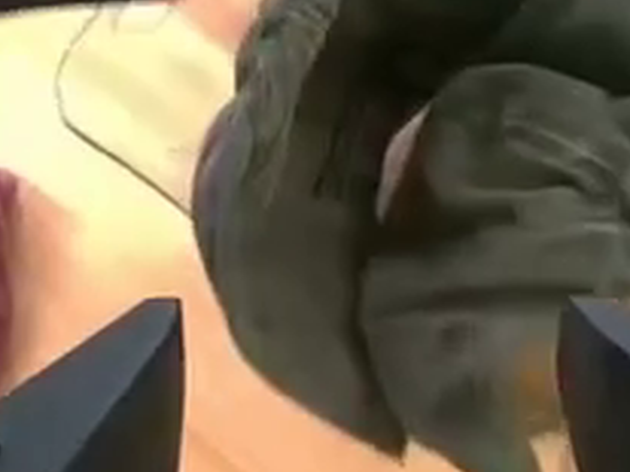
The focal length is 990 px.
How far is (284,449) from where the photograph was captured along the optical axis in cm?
45.4

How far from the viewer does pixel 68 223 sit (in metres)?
0.525

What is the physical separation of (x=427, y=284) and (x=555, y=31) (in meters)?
0.081

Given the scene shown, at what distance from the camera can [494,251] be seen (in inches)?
10.63

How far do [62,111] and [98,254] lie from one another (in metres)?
0.091

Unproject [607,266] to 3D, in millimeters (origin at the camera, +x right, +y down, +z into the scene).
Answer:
(78, 8, 267)

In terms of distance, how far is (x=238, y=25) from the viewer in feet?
1.717

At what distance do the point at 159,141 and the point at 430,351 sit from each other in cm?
28.6

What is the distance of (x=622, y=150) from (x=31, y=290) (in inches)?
13.59

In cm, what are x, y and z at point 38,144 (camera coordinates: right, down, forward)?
(-15.5, -5.1, 54.5)

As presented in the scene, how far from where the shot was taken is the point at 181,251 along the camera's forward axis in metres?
0.498

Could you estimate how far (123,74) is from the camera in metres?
0.539

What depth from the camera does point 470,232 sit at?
273 mm

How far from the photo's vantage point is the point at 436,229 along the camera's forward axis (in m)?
0.276

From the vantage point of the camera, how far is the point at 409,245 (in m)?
0.278

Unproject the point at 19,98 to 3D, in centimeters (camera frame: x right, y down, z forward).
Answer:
(-17.0, -7.9, 55.8)

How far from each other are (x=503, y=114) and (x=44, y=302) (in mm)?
318
